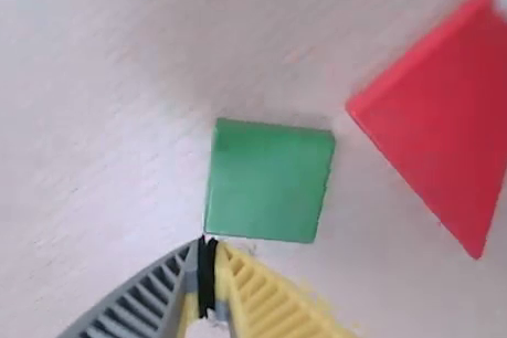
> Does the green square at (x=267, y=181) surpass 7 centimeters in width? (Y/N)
N
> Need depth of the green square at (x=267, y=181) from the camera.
I'd say 14.9 centimeters.
